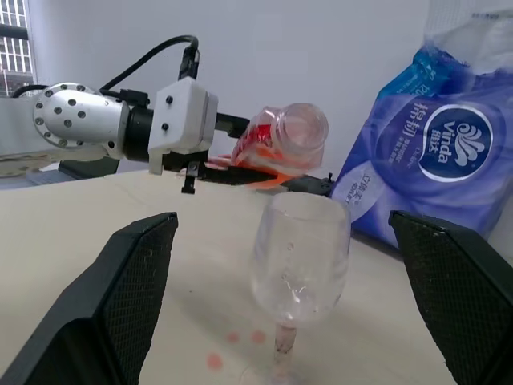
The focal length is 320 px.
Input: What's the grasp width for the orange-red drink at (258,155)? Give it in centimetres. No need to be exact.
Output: About 6 centimetres.
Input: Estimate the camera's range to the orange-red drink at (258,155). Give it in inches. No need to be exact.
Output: About 10 inches.
